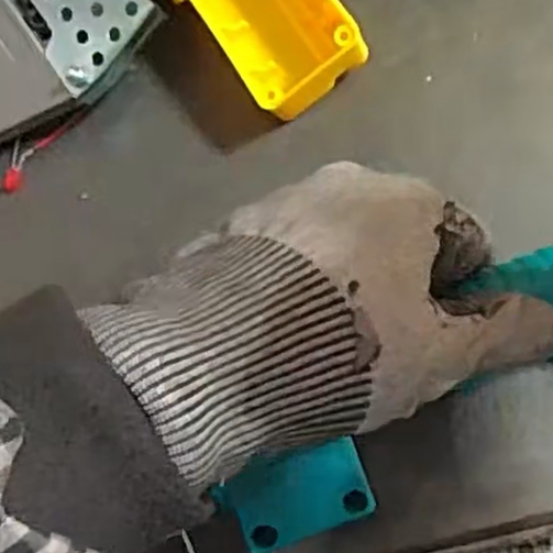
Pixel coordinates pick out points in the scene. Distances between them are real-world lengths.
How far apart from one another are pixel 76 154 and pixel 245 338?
173 mm

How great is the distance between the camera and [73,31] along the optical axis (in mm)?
294

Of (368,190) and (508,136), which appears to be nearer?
(368,190)

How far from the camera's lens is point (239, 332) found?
17.4cm

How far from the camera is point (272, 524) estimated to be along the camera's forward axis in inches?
8.82

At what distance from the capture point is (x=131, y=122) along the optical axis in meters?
0.315

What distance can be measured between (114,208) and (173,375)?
15.9cm

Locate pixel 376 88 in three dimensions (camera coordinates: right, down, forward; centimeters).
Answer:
(3.8, -7.0, 29.6)

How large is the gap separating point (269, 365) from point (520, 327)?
8.6cm

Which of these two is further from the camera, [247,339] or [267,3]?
[267,3]

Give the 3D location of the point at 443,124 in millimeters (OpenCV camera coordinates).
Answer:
(63, -57, 293)

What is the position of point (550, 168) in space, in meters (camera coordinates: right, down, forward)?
(0.102, -0.040, 0.285)

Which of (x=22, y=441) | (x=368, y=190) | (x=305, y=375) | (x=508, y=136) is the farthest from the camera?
(x=508, y=136)

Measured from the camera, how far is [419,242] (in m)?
0.199

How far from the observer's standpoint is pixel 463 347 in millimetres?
198

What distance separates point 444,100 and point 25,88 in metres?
0.157

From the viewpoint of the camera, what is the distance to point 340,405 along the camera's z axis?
0.180 metres

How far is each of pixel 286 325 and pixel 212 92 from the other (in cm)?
15.2

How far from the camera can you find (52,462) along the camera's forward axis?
15.6 centimetres

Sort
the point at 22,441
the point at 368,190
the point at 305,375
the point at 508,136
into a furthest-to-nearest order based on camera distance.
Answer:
the point at 508,136 > the point at 368,190 > the point at 305,375 > the point at 22,441

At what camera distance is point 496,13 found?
29.8 cm

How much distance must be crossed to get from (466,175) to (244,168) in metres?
0.084
